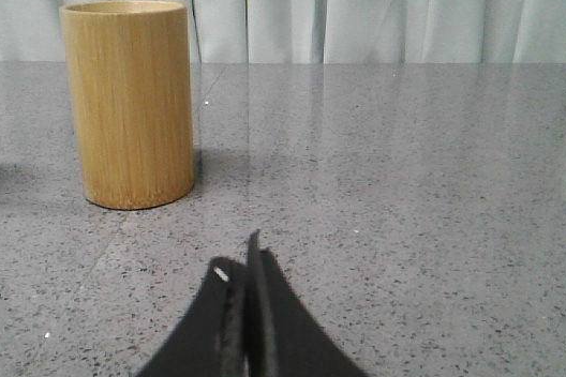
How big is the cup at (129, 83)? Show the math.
Actual span: about 14.6 cm
Edge pixels: (122, 0), (141, 208)
Span in the image = sqrt((141 - 122)^2 + (208 - 0)^2) = 209 px
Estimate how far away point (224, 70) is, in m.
0.732
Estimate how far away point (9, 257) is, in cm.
30.9
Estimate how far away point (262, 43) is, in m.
0.756
